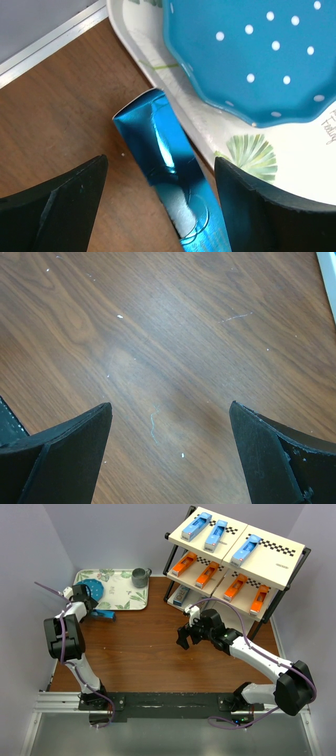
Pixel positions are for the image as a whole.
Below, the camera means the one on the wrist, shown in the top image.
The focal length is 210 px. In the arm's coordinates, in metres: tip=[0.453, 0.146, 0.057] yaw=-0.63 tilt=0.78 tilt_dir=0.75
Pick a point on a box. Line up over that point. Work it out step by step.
Box: pixel (173, 200)
Spot straight below the gripper: (160, 161)
Gap right in the picture ≈ 0.007 m
Gap up in the picture ≈ -0.027 m
Picture right, in the arm's axes = (cos(yaw), sin(yaw)) = (cos(-0.63), sin(-0.63)) = (0.808, -0.589)
Picture up, in the arm's axes = (-sin(yaw), cos(yaw)) = (0.589, 0.808)
Move = gap right * picture right + gap up * picture up = 0.007 * (0.808, -0.589) + (-0.027) * (0.589, 0.808) = (-0.010, -0.026) m
New position = tip + move = (0.453, 0.146) + (-0.010, -0.026) = (0.443, 0.120) m
Length of the move = sqrt((-0.010)^2 + (-0.026)^2) = 0.028 m
Lined up already (within 0.02 m)? 0.028 >= 0.02, so no
